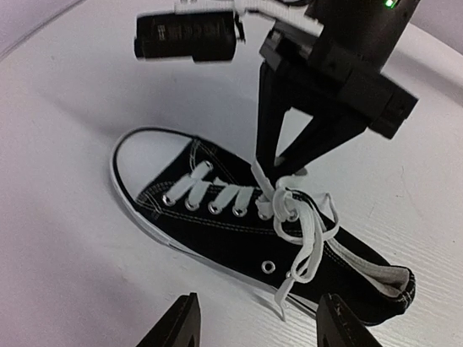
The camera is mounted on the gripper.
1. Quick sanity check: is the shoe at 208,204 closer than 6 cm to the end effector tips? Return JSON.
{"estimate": false}
